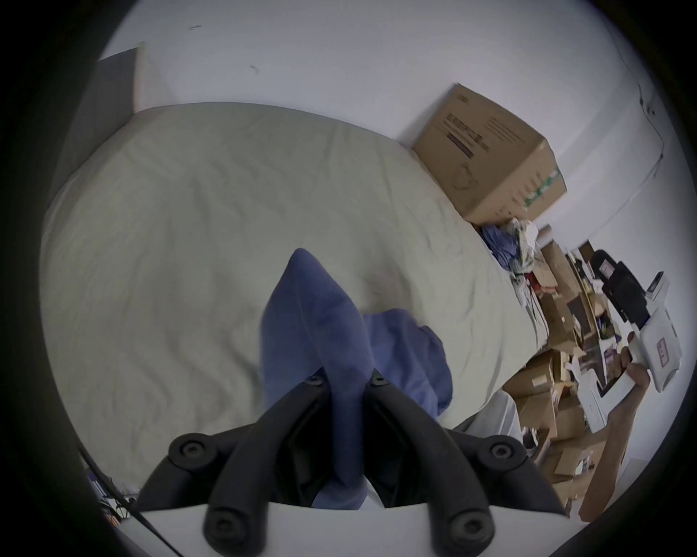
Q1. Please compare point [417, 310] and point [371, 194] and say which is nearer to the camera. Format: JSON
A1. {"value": "point [417, 310]"}

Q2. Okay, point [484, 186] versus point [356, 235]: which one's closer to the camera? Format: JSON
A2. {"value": "point [356, 235]"}

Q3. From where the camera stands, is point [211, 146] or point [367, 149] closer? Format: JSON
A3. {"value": "point [211, 146]"}

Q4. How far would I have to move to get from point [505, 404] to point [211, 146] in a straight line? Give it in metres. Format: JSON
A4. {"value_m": 1.00}

